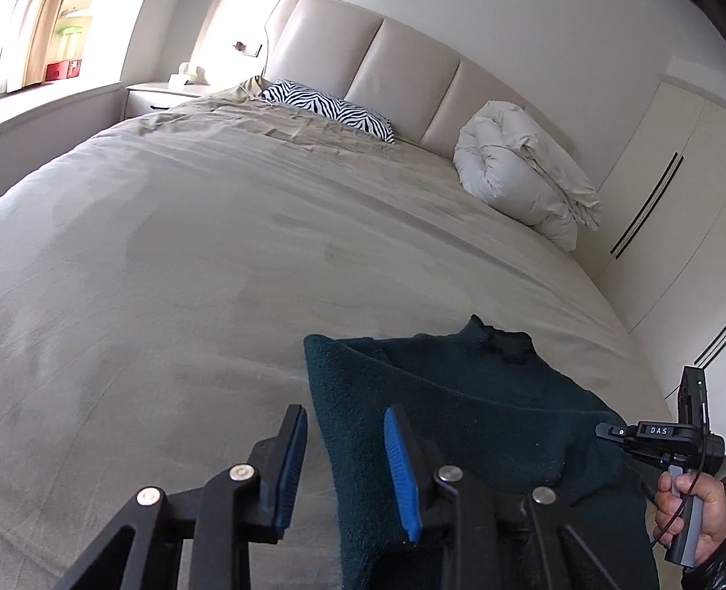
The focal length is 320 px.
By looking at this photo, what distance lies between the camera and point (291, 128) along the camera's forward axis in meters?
0.801

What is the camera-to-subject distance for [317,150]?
0.716 m

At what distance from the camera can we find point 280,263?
0.298 metres

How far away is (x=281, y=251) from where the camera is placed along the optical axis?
0.314 meters

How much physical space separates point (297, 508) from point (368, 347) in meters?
0.135

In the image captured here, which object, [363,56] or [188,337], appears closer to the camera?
[188,337]

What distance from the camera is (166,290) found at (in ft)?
0.683

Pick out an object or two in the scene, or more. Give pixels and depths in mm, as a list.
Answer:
- wide beige bed sheet [162, 283]: 212 mm
- zebra pillow [334, 109]: 1190 mm
- rolled white duvet [520, 179]: 1045 mm
- teal sweater [473, 413]: 234 mm

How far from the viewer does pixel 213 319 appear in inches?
8.30

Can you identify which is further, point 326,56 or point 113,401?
point 326,56

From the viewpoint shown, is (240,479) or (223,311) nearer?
(240,479)

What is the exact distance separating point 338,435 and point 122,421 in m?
0.127

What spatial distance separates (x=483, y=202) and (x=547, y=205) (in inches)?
10.61

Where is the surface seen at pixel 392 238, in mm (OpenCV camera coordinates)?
(43, -84, 465)

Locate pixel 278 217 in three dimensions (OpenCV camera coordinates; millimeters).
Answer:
(-100, -94, 366)

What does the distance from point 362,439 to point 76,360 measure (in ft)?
0.611

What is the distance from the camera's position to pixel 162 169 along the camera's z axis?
346mm

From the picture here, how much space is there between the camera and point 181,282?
0.727ft
